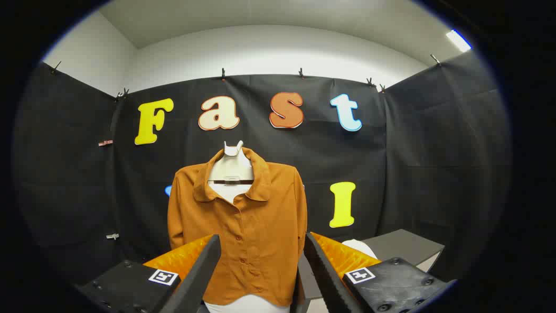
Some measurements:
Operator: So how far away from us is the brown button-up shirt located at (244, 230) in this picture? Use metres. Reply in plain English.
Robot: The z-distance from the camera to the brown button-up shirt located at (244, 230) is 0.448 metres.
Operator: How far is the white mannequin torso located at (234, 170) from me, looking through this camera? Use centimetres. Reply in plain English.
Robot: The white mannequin torso located at (234, 170) lies at roughly 49.5 centimetres from the camera.
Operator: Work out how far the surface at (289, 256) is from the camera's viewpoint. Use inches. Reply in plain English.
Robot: From the lens, the surface at (289, 256) is about 16.9 inches away.
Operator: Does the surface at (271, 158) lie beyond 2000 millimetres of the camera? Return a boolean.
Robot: False
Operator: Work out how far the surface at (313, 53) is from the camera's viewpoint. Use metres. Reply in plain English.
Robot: The camera is separated from the surface at (313, 53) by 1.103 metres.
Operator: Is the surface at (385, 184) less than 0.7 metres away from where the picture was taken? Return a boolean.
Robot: False
